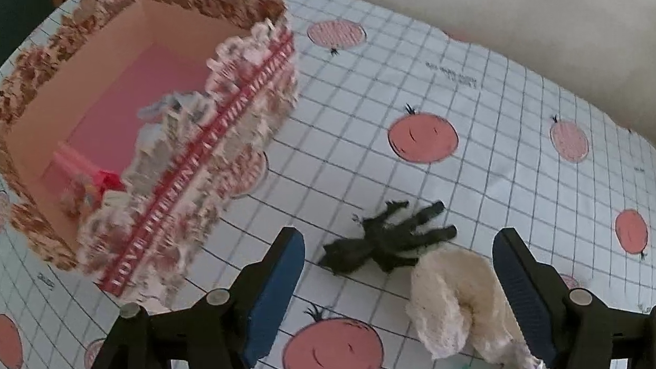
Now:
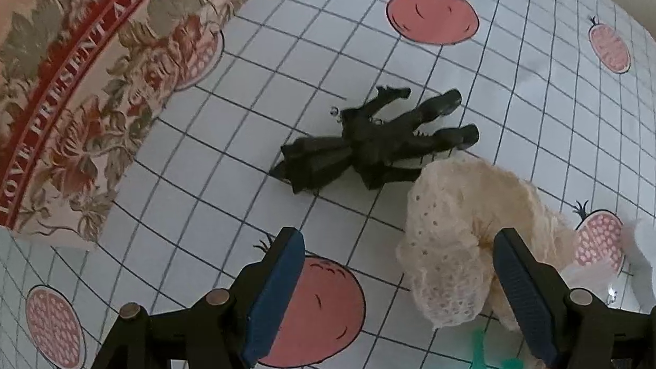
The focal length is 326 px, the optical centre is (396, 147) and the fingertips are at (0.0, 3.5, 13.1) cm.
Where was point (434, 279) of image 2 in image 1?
[431, 324]
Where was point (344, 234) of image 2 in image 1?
[367, 302]
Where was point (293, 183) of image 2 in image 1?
[332, 270]
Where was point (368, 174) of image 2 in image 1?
[382, 262]
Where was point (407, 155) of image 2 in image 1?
[408, 248]
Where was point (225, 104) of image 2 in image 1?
[274, 211]
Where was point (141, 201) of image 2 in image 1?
[210, 279]
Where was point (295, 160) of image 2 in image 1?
[335, 254]
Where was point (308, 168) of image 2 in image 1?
[343, 260]
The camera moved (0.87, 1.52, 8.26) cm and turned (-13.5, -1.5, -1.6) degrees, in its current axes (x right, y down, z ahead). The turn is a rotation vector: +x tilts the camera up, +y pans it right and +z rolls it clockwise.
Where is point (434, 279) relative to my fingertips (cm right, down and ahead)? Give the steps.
In image 1: (431, 324)
Lens distortion: too large to triangulate
Depth ≈ 13.3 cm
Right of the camera ≈ 1.7 cm
Down from the camera ≈ 5.7 cm
From the fingertips = (right, down, depth) - fingertips = (1.7, 5.7, 13.3) - (0.0, 3.5, 13.1) = (1.7, 2.2, 0.2) cm
Between the fingers? no
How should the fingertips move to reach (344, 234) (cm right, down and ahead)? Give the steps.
In image 1: (367, 302)
Lens distortion: too large to triangulate
Depth ≈ 16.5 cm
Right of the camera ≈ -2.7 cm
Down from the camera ≈ 4.6 cm
From the fingertips = (right, down, depth) - fingertips = (-2.7, 4.6, 16.5) - (0.0, 3.5, 13.1) = (-2.7, 1.1, 3.4) cm
Between the fingers? no
